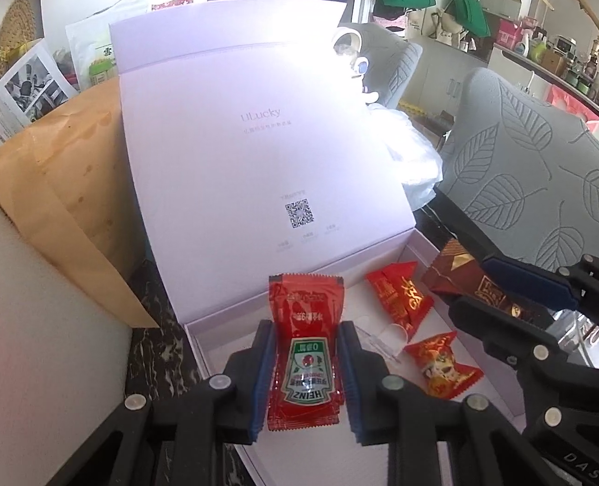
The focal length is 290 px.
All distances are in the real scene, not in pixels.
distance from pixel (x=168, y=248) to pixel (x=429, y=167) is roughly 261 mm
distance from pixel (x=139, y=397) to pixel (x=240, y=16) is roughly 277 mm
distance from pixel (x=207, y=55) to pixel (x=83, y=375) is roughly 288 mm
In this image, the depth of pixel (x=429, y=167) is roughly 274 mm.
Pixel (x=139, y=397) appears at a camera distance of 64 mm.
